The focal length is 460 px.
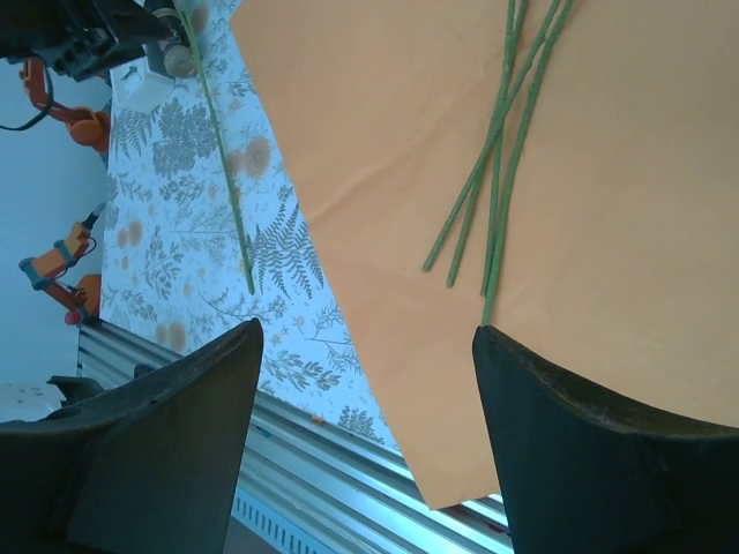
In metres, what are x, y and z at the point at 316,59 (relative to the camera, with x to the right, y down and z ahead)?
(-0.054, -0.212, 0.445)

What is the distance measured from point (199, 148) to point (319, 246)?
9.60 inches

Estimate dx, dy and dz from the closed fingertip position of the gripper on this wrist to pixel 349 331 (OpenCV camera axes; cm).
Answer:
(-1.9, 3.3, 27.2)

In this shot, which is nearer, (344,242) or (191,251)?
(344,242)

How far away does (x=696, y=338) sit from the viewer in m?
0.266

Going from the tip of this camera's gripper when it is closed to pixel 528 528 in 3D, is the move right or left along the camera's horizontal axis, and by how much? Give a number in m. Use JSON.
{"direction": "right", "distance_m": 0.036}

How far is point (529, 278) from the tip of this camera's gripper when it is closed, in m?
0.209

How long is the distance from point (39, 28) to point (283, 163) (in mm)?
225

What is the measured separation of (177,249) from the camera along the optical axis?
597mm

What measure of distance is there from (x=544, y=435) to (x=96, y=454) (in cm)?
7.8

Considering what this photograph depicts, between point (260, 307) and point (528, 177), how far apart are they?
311mm

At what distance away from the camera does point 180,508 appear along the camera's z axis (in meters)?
0.089

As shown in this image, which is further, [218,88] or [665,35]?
[218,88]

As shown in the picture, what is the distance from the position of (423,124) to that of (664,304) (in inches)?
8.67

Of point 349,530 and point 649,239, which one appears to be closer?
point 649,239

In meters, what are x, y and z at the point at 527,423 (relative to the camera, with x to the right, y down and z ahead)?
(0.034, 0.033, 0.100)

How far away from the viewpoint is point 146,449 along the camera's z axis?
0.075 meters

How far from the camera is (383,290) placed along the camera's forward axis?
397 millimetres

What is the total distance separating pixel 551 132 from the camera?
314 millimetres

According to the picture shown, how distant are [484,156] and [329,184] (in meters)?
0.157

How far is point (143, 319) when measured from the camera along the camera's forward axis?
25.67 inches

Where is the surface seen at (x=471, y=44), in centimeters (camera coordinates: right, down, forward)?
(7.7, -17.8, 34.7)

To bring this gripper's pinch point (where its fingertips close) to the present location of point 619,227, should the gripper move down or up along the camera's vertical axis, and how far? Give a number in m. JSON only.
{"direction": "up", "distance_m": 0.049}

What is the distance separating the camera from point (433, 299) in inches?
14.52

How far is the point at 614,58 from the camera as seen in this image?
0.951ft

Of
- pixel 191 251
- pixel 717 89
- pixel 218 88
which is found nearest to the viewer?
pixel 717 89

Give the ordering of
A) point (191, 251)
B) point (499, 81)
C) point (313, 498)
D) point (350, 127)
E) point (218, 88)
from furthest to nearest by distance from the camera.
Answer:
point (191, 251)
point (218, 88)
point (313, 498)
point (350, 127)
point (499, 81)
